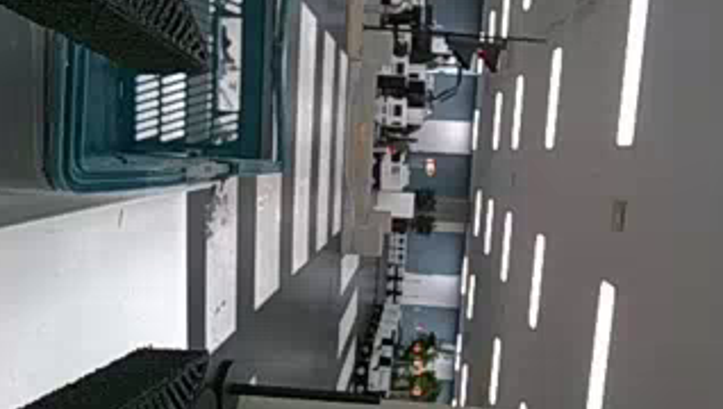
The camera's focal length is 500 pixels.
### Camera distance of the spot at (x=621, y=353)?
368.0 cm.

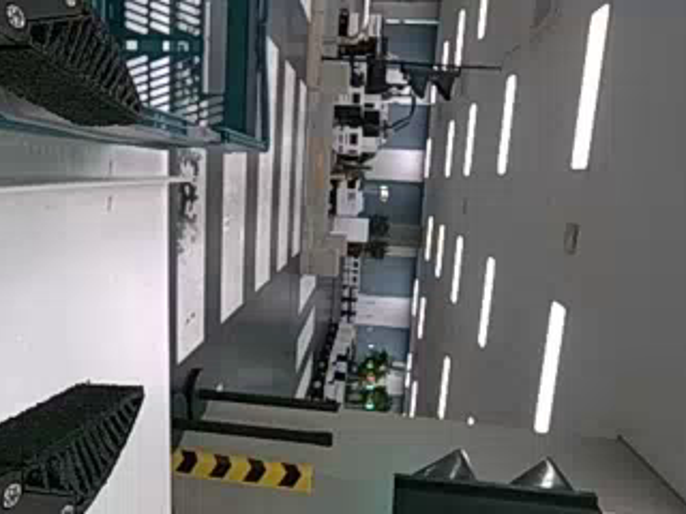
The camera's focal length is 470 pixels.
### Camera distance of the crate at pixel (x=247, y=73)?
43.4 cm.

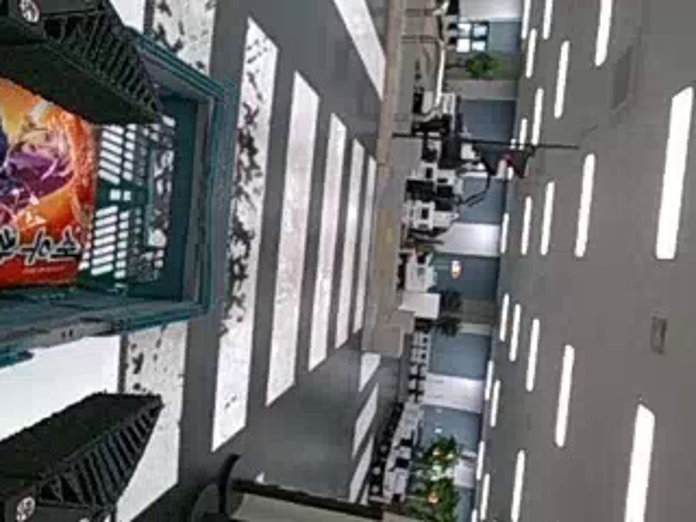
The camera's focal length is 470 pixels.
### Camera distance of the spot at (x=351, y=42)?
441.4 cm.

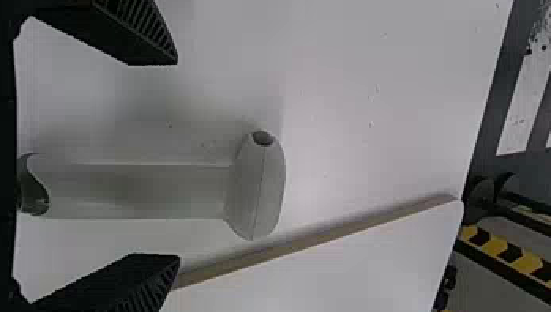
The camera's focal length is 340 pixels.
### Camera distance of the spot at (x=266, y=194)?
22.5 cm.

